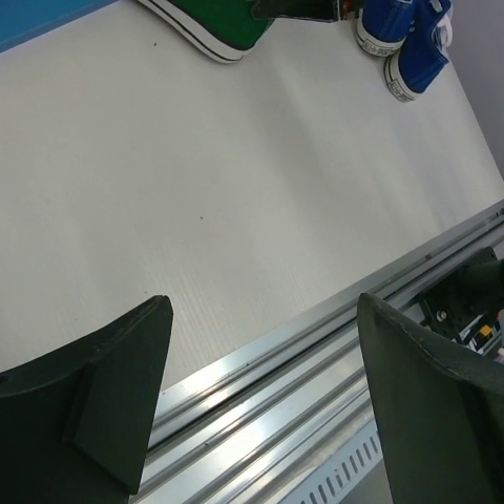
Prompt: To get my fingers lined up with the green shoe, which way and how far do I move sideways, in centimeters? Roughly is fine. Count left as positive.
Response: +4

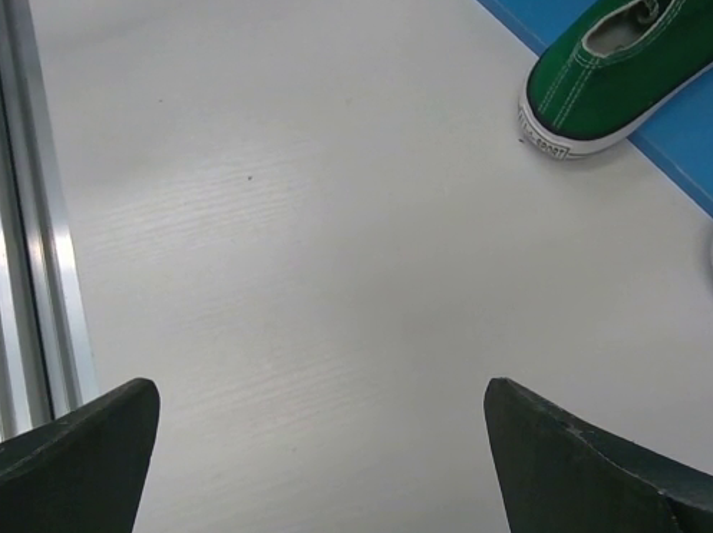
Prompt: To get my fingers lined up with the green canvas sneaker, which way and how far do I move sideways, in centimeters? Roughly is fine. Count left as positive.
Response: -18

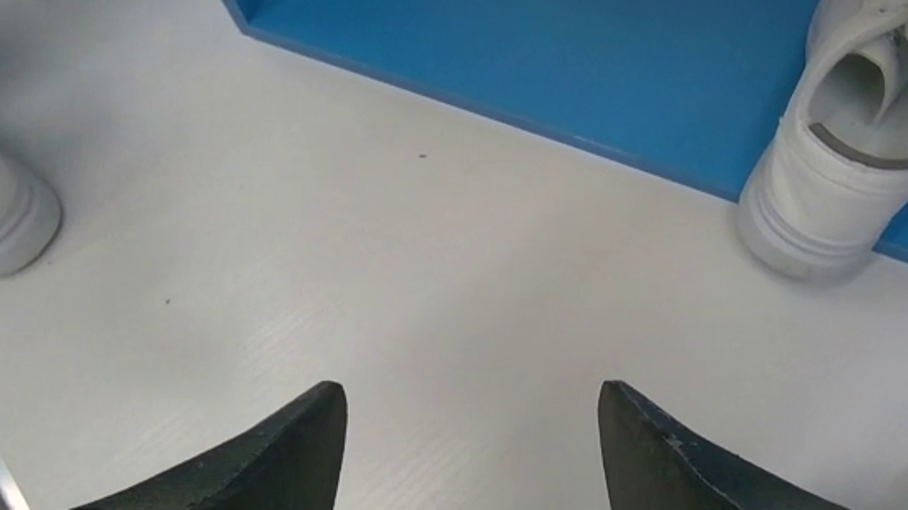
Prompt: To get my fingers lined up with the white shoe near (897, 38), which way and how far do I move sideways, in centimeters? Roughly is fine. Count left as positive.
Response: -20

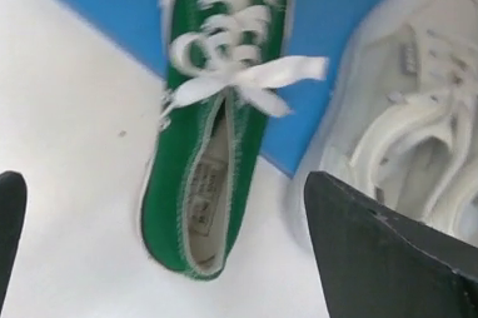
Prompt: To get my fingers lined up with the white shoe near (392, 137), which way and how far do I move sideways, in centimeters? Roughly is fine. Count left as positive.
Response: -14

